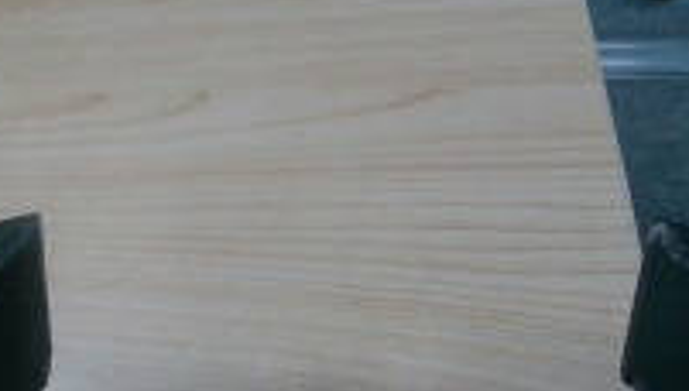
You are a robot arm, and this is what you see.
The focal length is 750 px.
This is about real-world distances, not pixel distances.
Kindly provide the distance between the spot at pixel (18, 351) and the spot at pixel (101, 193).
114 mm
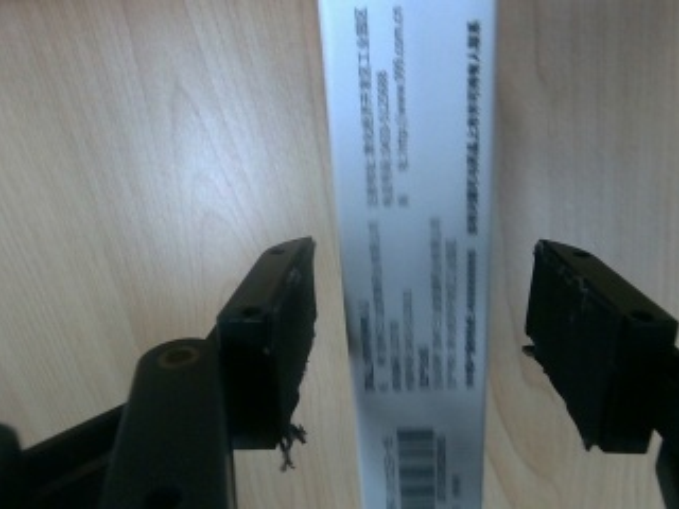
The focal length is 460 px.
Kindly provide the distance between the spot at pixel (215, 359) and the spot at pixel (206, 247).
127 mm
